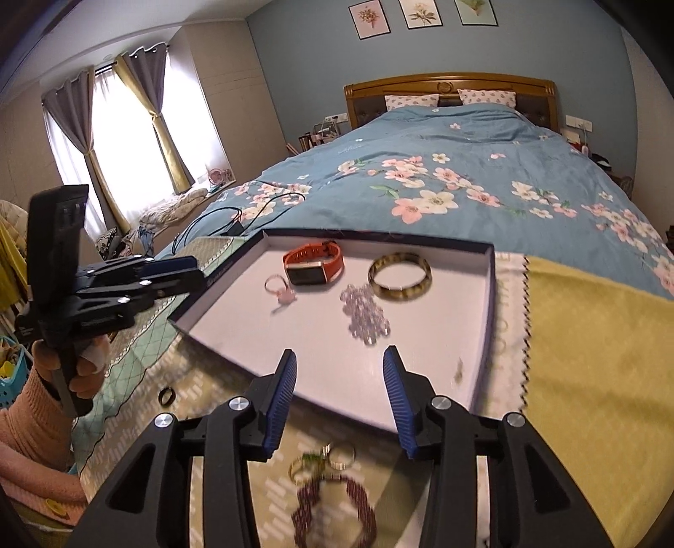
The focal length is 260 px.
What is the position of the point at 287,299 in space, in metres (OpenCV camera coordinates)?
(-0.052, 0.008, 0.263)

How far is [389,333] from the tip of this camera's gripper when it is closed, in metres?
0.09

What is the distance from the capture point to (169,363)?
0.776 ft

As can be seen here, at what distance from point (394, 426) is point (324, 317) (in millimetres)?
119

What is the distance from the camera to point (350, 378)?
0.603ft

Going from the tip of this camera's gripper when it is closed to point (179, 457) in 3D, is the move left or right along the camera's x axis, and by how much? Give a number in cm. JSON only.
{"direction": "left", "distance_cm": 5.0}

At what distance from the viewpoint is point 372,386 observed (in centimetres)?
17.4

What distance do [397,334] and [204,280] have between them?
0.523 ft

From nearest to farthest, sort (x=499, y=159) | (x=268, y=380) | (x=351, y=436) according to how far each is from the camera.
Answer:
(x=268, y=380), (x=351, y=436), (x=499, y=159)

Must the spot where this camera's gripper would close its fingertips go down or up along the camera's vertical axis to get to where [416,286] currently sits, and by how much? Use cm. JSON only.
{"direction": "up", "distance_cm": 4.1}

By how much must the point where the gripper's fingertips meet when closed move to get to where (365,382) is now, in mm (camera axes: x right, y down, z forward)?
(19, 28, 49)

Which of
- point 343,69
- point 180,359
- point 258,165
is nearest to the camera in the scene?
point 180,359

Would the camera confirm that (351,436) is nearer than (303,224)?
Yes

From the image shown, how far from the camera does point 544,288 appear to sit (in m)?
0.18

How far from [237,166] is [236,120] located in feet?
1.65

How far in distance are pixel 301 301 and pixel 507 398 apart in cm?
20.5

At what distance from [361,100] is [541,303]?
2.35 meters

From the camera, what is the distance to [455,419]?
6.6 centimetres

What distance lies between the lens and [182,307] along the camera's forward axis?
0.26 m

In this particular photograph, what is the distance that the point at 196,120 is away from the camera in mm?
1891

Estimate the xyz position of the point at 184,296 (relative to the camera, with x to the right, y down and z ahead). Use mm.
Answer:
(-226, 7, 332)

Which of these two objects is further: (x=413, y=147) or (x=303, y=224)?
(x=413, y=147)

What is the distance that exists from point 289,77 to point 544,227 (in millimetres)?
2816

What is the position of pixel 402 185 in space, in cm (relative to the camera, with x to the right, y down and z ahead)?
(14.8, -24.4, 54.6)

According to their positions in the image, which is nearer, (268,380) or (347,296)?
(268,380)

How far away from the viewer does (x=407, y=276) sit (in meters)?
0.25

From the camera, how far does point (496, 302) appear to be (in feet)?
0.65
